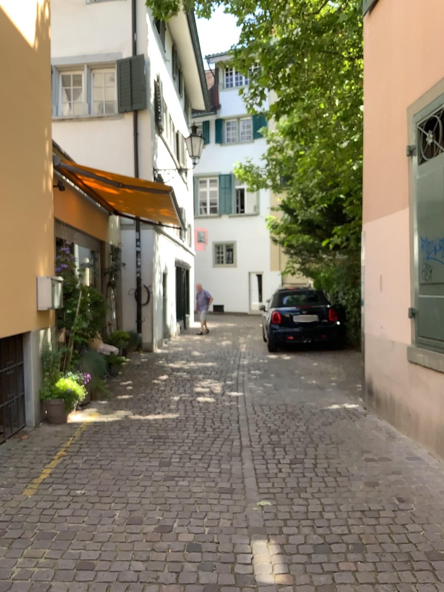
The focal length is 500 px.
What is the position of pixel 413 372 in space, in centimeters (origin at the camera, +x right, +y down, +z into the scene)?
(178, 73, 462)

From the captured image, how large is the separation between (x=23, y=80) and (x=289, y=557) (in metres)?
4.69

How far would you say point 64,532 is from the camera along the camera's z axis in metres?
2.93

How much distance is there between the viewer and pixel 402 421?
4.74 meters

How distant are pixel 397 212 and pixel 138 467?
10.9ft

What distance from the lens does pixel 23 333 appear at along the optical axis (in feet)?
16.0

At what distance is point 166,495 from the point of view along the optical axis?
3473 millimetres

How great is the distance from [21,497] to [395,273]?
375 cm

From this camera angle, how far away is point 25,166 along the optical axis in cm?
491

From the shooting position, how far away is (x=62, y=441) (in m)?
4.63

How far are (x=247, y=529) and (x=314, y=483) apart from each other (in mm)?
855

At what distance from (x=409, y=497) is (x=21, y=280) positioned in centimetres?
380

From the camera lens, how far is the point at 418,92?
4.26m

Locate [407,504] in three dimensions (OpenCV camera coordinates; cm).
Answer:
(121, 137, 326)

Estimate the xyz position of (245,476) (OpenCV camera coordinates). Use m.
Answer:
(0.17, 1.40, 3.82)

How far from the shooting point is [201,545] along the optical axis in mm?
2799

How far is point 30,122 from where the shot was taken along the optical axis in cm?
500

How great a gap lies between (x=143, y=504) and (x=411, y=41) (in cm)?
446
